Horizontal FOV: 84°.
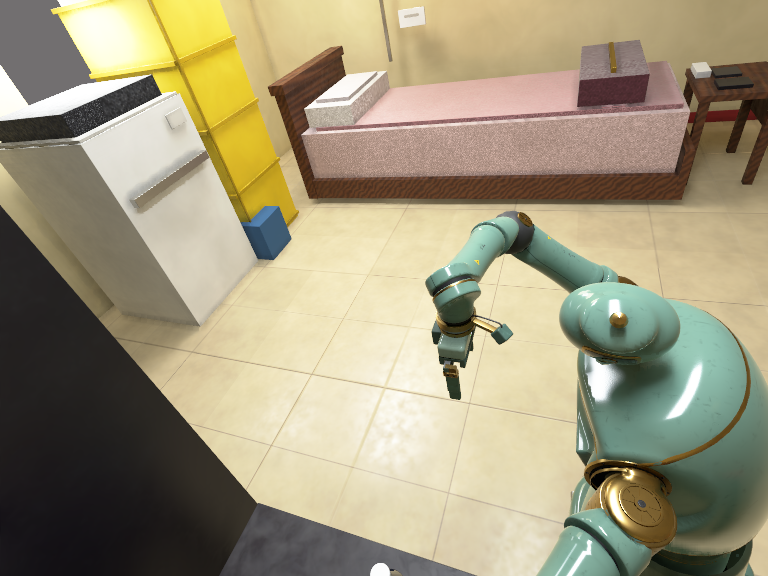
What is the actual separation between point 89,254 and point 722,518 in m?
3.10

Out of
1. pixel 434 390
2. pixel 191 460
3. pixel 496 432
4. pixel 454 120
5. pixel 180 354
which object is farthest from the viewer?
pixel 454 120

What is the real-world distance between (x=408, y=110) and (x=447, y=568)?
3115 mm

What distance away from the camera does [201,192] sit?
2662 mm

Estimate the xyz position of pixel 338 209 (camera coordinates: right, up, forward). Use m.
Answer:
(-0.386, 0.667, 3.608)

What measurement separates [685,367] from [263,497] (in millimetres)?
1671

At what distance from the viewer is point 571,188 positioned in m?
2.92

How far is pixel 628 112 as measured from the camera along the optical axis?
2.58 meters

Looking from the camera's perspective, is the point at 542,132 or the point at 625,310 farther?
the point at 542,132

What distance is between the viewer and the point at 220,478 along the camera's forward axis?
1085 millimetres

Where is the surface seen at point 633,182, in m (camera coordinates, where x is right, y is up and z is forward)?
(1.618, 0.684, 2.754)

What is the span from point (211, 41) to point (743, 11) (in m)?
3.70

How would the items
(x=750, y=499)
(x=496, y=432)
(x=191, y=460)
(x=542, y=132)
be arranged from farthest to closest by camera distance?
(x=542, y=132) → (x=496, y=432) → (x=191, y=460) → (x=750, y=499)

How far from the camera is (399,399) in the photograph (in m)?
2.03

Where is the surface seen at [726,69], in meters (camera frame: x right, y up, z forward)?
(2.216, 1.414, 2.749)

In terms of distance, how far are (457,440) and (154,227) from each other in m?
1.96

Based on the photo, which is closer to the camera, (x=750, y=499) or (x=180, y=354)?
(x=750, y=499)

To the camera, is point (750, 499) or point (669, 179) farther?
point (669, 179)

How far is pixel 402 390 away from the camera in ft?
6.79

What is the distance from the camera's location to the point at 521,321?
2264mm

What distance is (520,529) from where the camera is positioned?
1518 mm

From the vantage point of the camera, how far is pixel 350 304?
263.5 centimetres

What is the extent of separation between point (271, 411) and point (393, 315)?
33.45 inches
